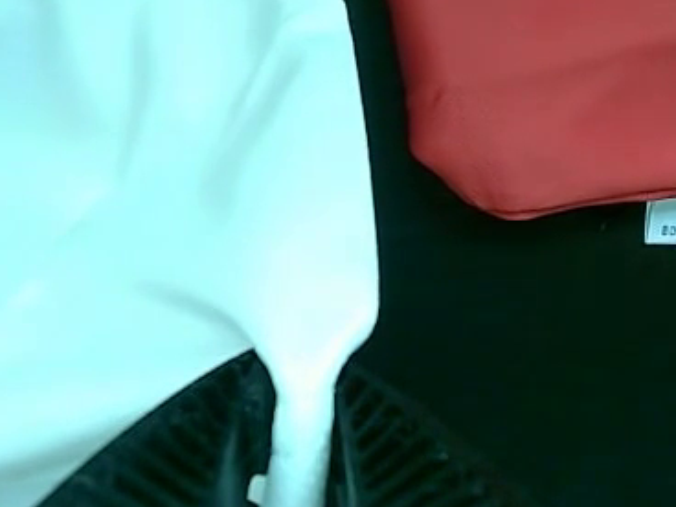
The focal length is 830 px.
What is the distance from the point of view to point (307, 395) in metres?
0.130

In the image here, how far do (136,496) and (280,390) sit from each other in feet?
0.117

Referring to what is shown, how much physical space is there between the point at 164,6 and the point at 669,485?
203mm

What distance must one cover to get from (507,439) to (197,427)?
16.1 centimetres

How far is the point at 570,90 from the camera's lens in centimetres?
21.7

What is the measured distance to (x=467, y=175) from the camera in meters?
0.220

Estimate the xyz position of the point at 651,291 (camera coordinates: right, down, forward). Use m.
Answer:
(0.093, 0.011, 0.252)

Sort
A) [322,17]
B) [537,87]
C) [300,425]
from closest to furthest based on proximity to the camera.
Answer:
[300,425]
[322,17]
[537,87]

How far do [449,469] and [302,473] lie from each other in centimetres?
3.2

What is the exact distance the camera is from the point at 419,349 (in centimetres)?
24.9

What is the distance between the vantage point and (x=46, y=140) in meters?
0.203

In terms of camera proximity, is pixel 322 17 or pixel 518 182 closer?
pixel 322 17

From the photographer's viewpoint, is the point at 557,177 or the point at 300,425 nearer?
the point at 300,425

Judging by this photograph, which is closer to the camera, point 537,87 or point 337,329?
point 337,329

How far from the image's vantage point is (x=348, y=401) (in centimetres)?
12.3

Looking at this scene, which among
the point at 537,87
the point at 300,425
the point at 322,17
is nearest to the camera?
the point at 300,425

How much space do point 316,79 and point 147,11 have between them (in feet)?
0.180

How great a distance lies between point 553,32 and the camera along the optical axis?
0.215 metres

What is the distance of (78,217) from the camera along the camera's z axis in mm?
202

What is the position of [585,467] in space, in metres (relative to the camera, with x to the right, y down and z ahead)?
(0.075, 0.065, 0.257)

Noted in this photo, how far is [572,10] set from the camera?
215 millimetres

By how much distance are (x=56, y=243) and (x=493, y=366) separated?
0.427 feet

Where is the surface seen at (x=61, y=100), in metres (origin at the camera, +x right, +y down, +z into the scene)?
(-0.067, -0.037, 0.201)
